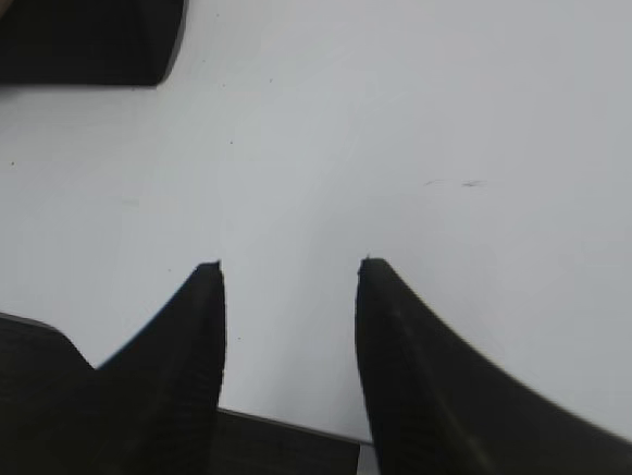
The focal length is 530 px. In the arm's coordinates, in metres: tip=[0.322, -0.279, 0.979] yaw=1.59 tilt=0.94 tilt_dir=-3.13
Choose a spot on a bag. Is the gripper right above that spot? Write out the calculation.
Bag: at (79, 19)
Where the gripper would land: (280, 416)
Offset right in the picture ≈ -0.138 m
Offset up in the picture ≈ 0.248 m
Picture right, in the arm's axes = (cos(yaw), sin(yaw)) = (cos(1.59), sin(1.59)) = (-0.019, 1.000)
Picture up, in the arm's axes = (-sin(yaw), cos(yaw)) = (-1.000, -0.019)
Move = offset right * picture right + offset up * picture up = -0.138 * (-0.019, 1.000) + 0.248 * (-1.000, -0.019) = (-0.245, -0.143) m
Goal = tip + move = (0.322, -0.279) + (-0.245, -0.143) = (0.077, -0.422) m
Distance to move = sqrt((-0.245)^2 + (-0.143)^2) = 0.284 m
Lined up (within 0.02 m)? 0.284 >= 0.02, so no
